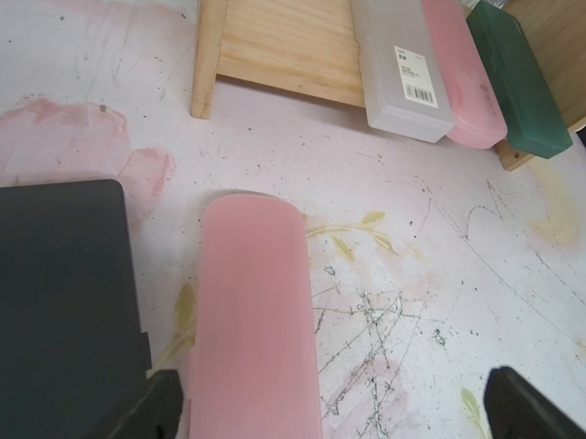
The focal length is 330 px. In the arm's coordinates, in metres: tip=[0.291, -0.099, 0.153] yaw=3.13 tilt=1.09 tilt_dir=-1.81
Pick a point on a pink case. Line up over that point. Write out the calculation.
Pink case: pixel (254, 392)
Spot straight below the gripper: (253, 406)
Error right in the picture ≈ 0.000 m
Error up in the picture ≈ 0.006 m
Picture right, in the arm's axes = (cos(yaw), sin(yaw)) = (cos(3.13), sin(3.13)) = (-1.000, 0.012)
Picture up, in the arm's axes = (-sin(yaw), cos(yaw)) = (-0.012, -1.000)
Move = error right × picture right + error up × picture up = 0.000 × (-1.000, 0.012) + 0.006 × (-0.012, -1.000) = (0.000, -0.006) m
New position = tip + move = (0.291, -0.099) + (0.000, -0.006) = (0.291, -0.105) m
Distance to move = √(0.000² + (-0.006)²) = 0.006 m
Lined up before moving (within 0.02 m)? 0.006 < 0.02, so yes
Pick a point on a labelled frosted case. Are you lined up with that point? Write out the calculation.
Labelled frosted case: pixel (402, 81)
Spot straight below the gripper: (253, 406)
Error right in the picture ≈ 0.075 m
Error up in the picture ≈ 0.207 m
Picture right, in the arm's axes = (cos(yaw), sin(yaw)) = (cos(3.13), sin(3.13)) = (-1.000, 0.012)
Picture up, in the arm's axes = (-sin(yaw), cos(yaw)) = (-0.012, -1.000)
Move = error right × picture right + error up × picture up = 0.075 × (-1.000, 0.012) + 0.207 × (-0.012, -1.000) = (-0.077, -0.206) m
New position = tip + move = (0.291, -0.099) + (-0.077, -0.206) = (0.214, -0.305) m
Distance to move = √((-0.077)² + (-0.206)²) = 0.220 m
Lined up (within 0.02 m)? 0.220 ≥ 0.02, so no
